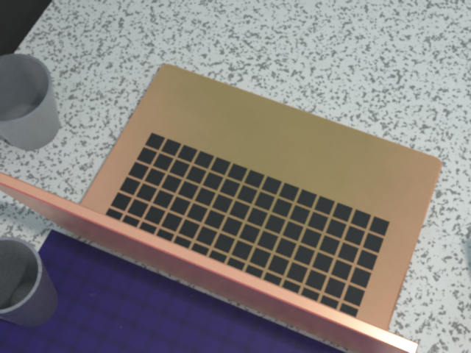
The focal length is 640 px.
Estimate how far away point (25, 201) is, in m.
0.509
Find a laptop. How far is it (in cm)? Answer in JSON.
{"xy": [258, 207], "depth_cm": 64.5}
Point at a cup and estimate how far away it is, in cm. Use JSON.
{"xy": [23, 98], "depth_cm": 70.5}
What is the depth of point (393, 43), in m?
0.747
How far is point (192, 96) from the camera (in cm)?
70.6
